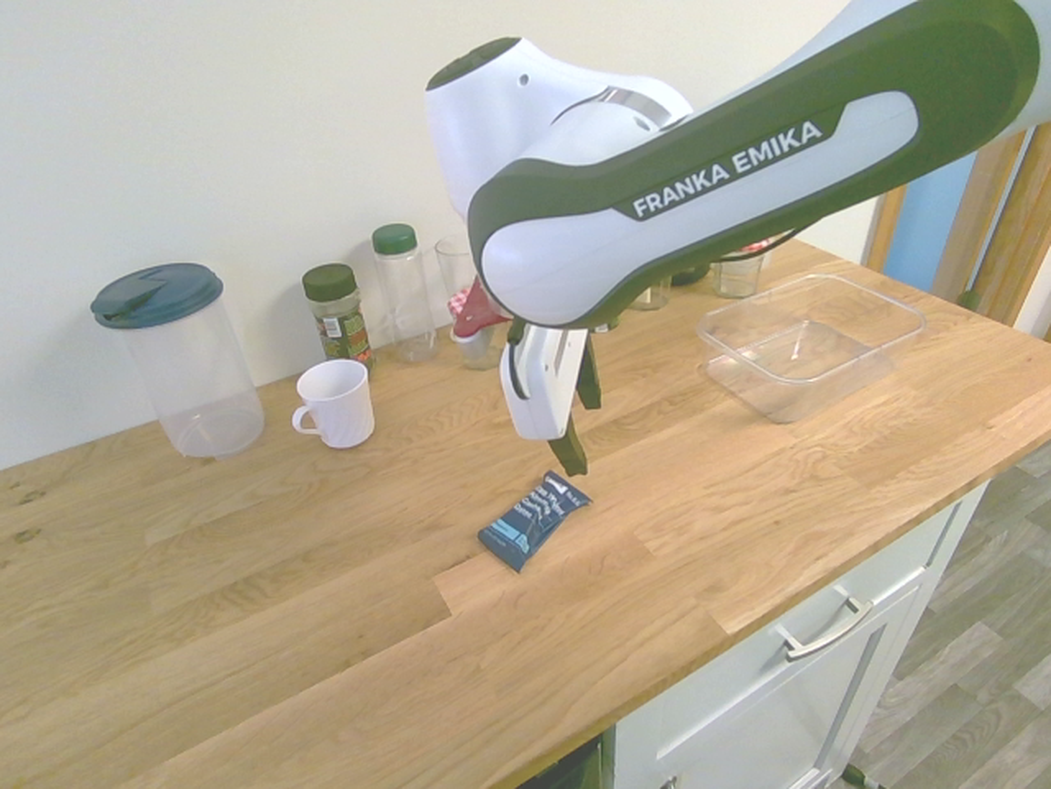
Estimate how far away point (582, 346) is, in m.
0.55
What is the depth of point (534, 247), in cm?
32.6
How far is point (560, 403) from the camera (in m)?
0.49
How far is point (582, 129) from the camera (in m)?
0.35
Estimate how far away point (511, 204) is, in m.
0.33
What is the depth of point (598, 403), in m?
0.65
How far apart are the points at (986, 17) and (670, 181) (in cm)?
11.7
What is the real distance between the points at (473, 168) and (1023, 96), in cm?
28.8
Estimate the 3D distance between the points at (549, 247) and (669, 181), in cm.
6.7
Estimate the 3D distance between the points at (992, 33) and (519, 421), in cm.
34.6
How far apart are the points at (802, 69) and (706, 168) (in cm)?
4.9
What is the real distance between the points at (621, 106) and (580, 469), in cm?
32.1
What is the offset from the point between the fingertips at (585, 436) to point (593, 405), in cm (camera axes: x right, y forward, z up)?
1.1, 2.5, 3.0
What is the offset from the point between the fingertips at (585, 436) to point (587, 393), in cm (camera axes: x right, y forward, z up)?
0.3, 1.6, 4.2
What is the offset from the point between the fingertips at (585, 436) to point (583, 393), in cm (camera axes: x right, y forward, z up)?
0.0, 1.7, 4.2
